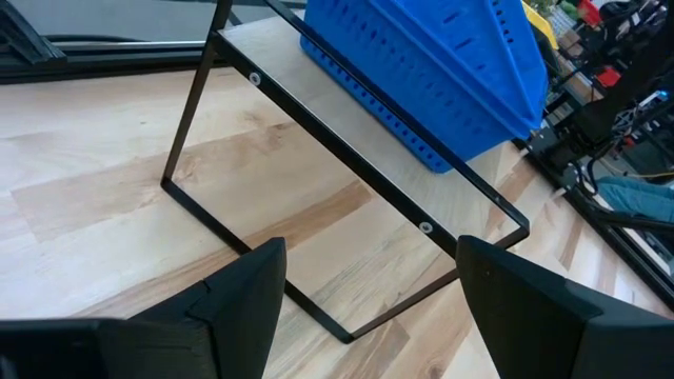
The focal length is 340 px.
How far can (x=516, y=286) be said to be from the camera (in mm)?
75

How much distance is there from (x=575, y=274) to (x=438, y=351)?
0.36m

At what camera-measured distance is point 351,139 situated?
0.645ft

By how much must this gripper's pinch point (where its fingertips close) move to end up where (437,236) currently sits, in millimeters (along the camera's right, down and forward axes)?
(46, 6, 86)

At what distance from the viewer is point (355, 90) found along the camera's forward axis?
0.21 metres

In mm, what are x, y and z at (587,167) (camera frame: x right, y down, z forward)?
(543, -55, 743)

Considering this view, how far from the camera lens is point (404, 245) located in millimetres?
385

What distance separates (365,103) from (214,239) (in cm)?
16.4

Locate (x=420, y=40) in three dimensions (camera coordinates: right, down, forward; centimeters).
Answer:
(4.1, -7.8, 17.4)

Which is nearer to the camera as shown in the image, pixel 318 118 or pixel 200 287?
pixel 200 287

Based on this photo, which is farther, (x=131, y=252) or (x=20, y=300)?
(x=131, y=252)

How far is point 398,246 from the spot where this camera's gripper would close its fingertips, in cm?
27.8

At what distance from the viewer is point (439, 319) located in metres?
0.35

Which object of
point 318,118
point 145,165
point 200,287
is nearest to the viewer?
point 200,287

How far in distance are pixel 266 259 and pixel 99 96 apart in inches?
11.90

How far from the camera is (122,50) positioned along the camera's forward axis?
318 millimetres

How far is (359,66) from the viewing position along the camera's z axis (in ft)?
0.67

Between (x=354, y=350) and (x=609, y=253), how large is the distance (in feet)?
2.12

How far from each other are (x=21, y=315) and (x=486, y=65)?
289 mm

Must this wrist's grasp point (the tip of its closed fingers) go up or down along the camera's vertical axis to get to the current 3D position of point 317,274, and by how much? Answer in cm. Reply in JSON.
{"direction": "down", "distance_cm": 5.4}

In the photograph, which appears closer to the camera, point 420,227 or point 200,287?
point 200,287

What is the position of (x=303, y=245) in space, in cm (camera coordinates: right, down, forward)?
(-3.4, 4.9, 31.8)

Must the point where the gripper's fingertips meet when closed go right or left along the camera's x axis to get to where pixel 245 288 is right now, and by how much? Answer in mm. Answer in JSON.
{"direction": "left", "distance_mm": 30}

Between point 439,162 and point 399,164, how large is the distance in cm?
2.6

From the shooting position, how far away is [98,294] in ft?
0.72

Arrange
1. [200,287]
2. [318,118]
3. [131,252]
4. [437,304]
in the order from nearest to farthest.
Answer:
[200,287], [318,118], [131,252], [437,304]

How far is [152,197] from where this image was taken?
27.2cm
